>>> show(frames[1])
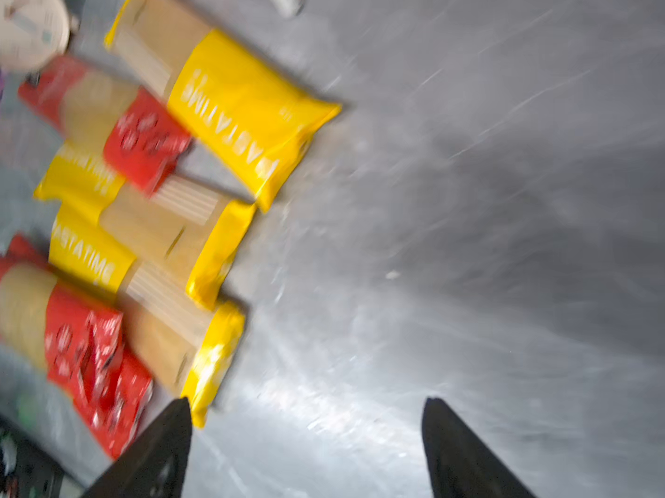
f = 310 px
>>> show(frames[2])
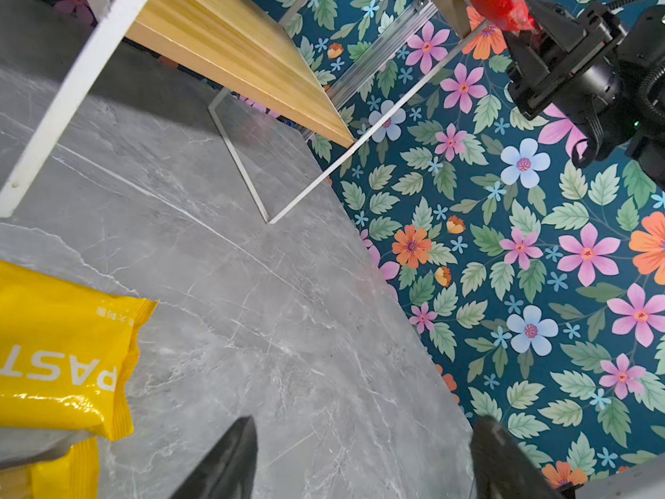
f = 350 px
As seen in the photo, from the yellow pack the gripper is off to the right.
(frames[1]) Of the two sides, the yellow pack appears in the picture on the left.
